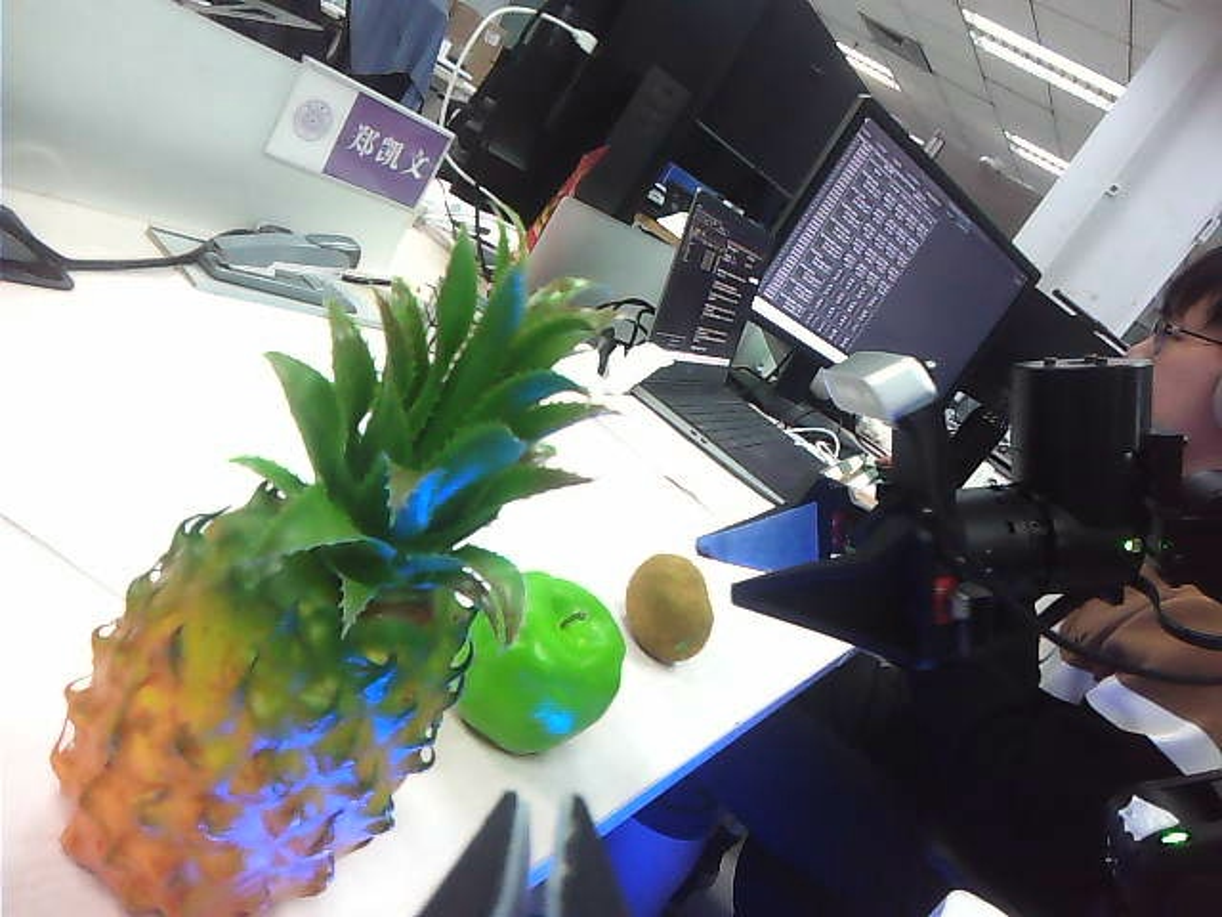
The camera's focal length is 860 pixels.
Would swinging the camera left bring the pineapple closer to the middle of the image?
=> Yes.
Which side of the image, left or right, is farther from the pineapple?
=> Right.
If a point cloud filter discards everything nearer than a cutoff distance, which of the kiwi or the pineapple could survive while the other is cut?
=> The kiwi.
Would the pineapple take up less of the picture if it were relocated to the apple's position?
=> Yes.
